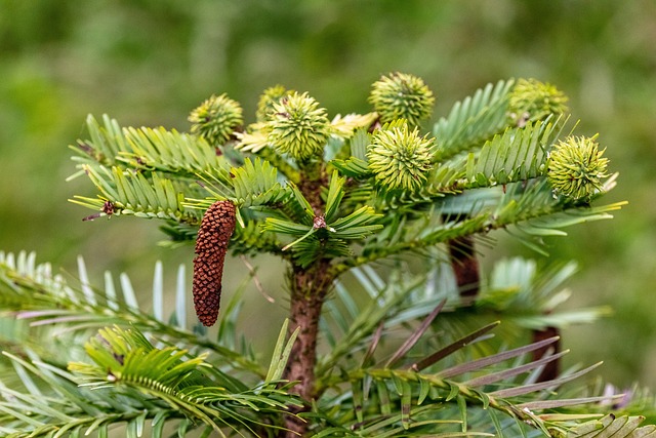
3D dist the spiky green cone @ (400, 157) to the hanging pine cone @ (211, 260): 15.5 cm
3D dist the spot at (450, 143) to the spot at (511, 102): 6.2 cm
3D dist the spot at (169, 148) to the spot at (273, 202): 10.0 cm
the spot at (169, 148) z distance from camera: 95.2 cm
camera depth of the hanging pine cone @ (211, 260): 87.0 cm
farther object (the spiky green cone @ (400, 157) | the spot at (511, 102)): the spot at (511, 102)
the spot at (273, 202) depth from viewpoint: 91.5 cm
